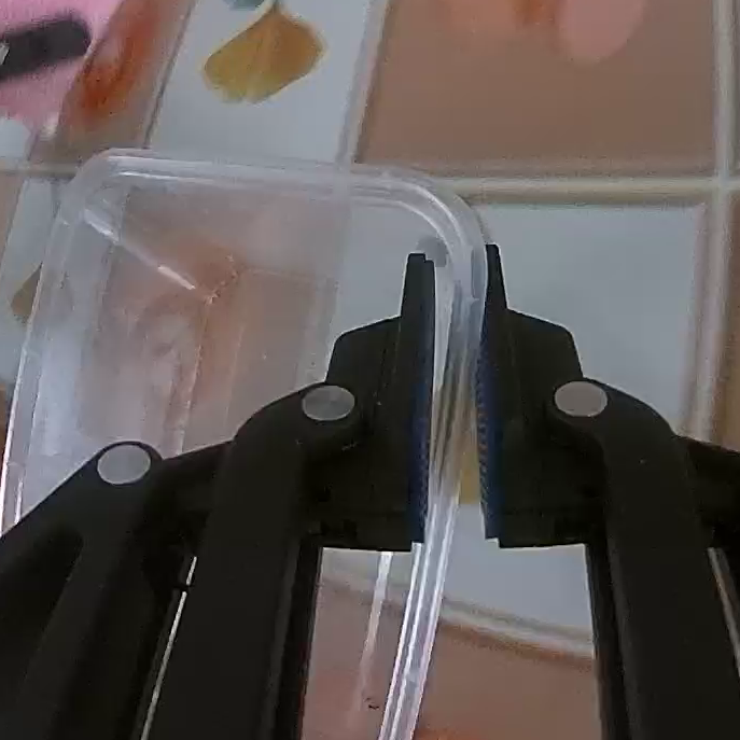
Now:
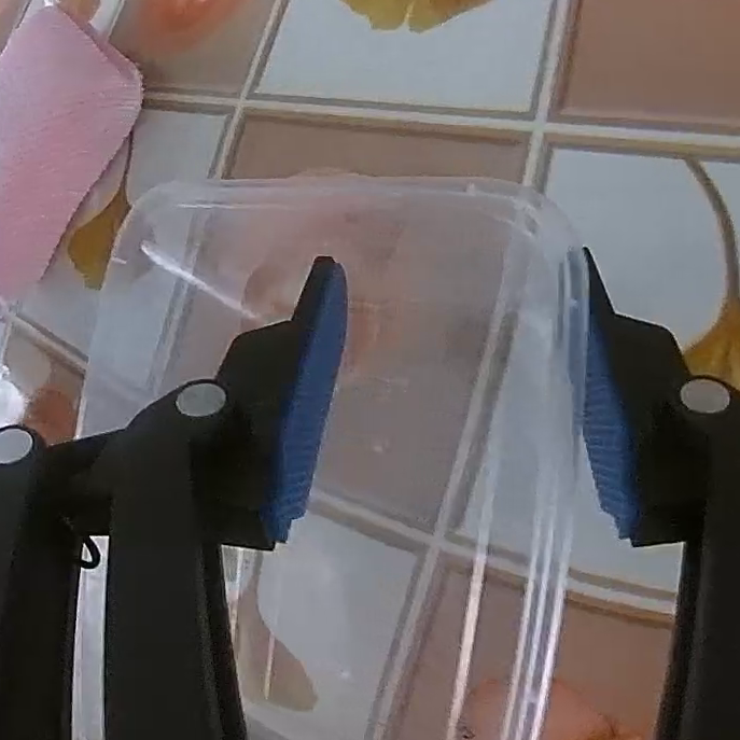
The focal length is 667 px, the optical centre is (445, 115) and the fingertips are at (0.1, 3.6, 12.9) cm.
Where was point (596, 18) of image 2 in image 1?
[393, 77]
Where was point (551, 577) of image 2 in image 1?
[426, 596]
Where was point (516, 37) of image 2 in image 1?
[329, 100]
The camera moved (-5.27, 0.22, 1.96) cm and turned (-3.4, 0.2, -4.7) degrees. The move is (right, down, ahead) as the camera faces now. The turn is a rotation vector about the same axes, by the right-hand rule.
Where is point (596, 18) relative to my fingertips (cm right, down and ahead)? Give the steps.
Same point in image 1: (393, 77)
Lens distortion: small
With the camera's turn undone = (393, 77) rotated by (3.4, -0.2, 4.7) degrees = (395, 33)
Shift in x = 395 - 596 = -201 px
Pixels from centre = 395 - 445 = -50 px
Depth = (focal length * move right - pixels from centre * move ahead) / shift = (667 * (-5.27) - (-50) * 1.96) / (-201) = (-3515.09 - (-98)) / (-201) = -3417.09 / (-201) = 17.0 cm
Right of the camera = (x - centre x) * depth / focal length = (596 - 445) * 17.0 / 667 = 3.8 cm
Down from the camera = (y - centre y) * depth / focal length = (18 - 115) * 17.0 / 667 = -2.5 cm
From the fingertips = (right, down, depth) - fingertips = (3.8, -2.5, 17.0) - (0.1, 3.6, 12.9) = (3.7, -6.1, 4.1) cm
Between the fingers? no
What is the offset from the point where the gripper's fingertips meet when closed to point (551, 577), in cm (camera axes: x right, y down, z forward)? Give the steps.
Same point in image 1: (426, 596)
Lens distortion: too large to triangulate
Estimated depth ~ 11.6 cm
Right of the camera ~ 2.3 cm
Down from the camera ~ 9.9 cm
From the fingertips = (right, down, depth) - fingertips = (2.3, 9.9, 11.6) - (0.1, 3.6, 12.9) = (2.2, 6.3, -1.3) cm
Between the fingers? no
